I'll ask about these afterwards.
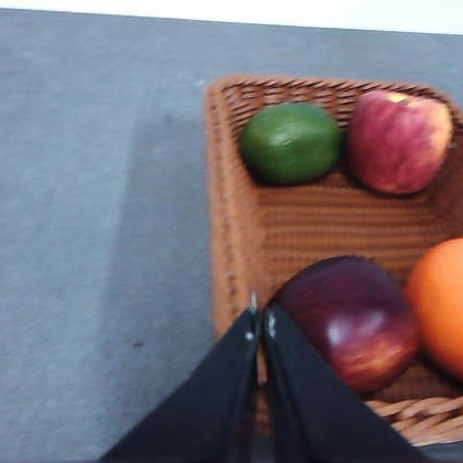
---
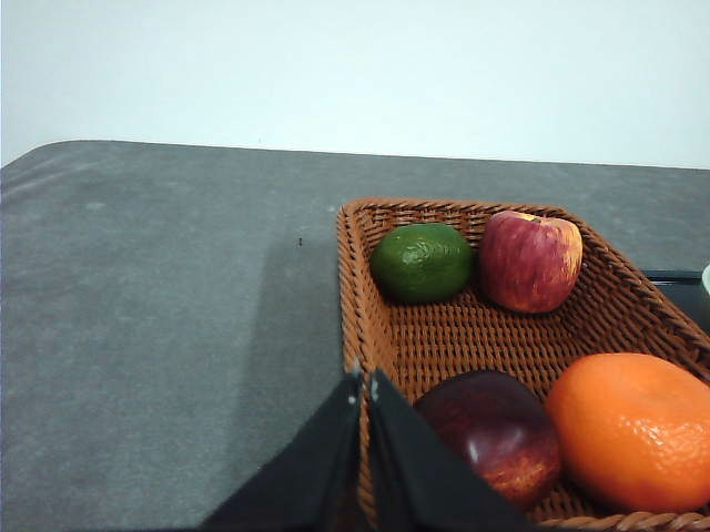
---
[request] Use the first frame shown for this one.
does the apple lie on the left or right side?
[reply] right
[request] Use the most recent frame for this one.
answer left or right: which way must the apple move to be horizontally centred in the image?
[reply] left
